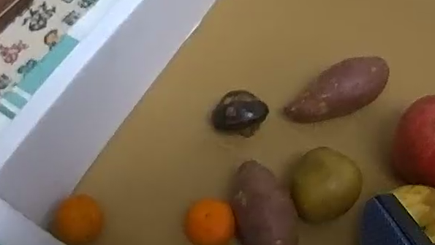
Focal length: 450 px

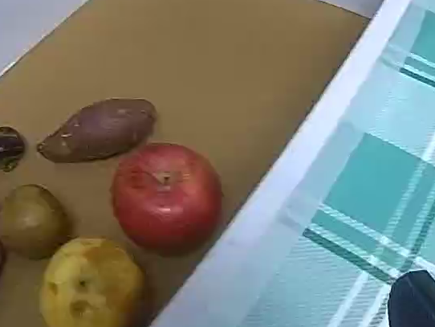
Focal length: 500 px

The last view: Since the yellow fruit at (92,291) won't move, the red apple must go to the left in the image to meet it.
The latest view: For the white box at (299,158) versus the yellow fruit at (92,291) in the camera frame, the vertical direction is up.
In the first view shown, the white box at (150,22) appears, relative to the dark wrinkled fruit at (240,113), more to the left.
